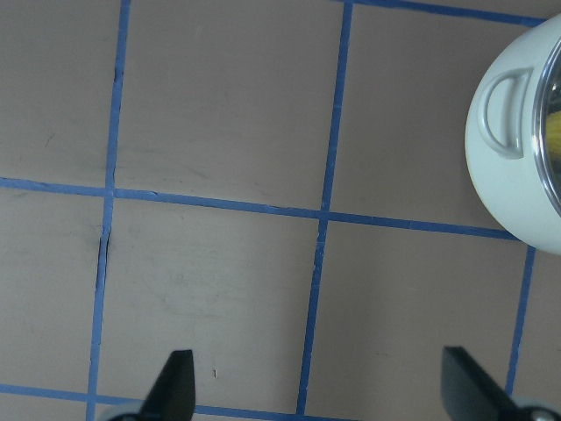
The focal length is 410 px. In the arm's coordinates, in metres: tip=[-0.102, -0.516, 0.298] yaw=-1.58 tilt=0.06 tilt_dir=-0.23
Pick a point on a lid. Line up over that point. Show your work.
Lid: pixel (548, 100)
Where the gripper would land: (291, 249)
Error right in the picture ≈ 0.197 m
Error up in the picture ≈ 0.135 m
Picture right, in the arm's axes = (cos(yaw), sin(yaw)) = (cos(-1.58), sin(-1.58)) = (-0.009, -1.000)
Picture up, in the arm's axes = (-sin(yaw), cos(yaw)) = (1.000, -0.009)
Move = error right · picture right + error up · picture up = 0.197 · (-0.009, -1.000) + 0.135 · (1.000, -0.009) = (0.133, -0.198) m
Target = tip + move = (-0.102, -0.516) + (0.133, -0.198) = (0.031, -0.714) m
Length of the move = √(0.133² + (-0.198)²) = 0.239 m
Lined up before moving (within 0.02 m)? 0.239 ≥ 0.02, so no
